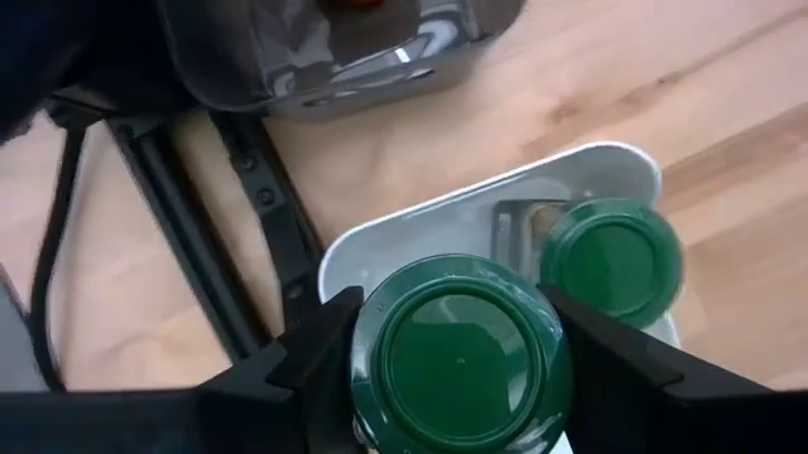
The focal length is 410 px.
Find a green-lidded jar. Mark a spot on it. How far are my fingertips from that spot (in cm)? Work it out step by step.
Where the fingertips would meet: pixel (445, 302), depth ≈ 11.0 cm
Green-lidded jar: pixel (461, 370), depth ≈ 7.5 cm
Forward = object depth - fingertip depth = 7.5 - 11.0 = -3.5 cm
Right of the fingertips ≈ 0.0 cm
Down from the fingertips ≈ 0.6 cm
Straight-line distance = √(forward² + right² + down²) = √((-3.5)² + 0.0² + 0.6²) = 3.6 cm
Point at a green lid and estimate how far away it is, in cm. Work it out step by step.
Location: (610, 252)
Opposite edges: (553, 226), (679, 284)
Apparent size = √((679 - 553)² + (284 - 226)²) = 139 px
Physical size ≈ 4.3 cm
Depth = focal length × physical size / apparent size = 410 × 4.3 / 139 = 12.7 cm
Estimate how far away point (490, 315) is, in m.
0.078
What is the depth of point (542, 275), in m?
0.131
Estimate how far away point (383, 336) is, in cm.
7.7
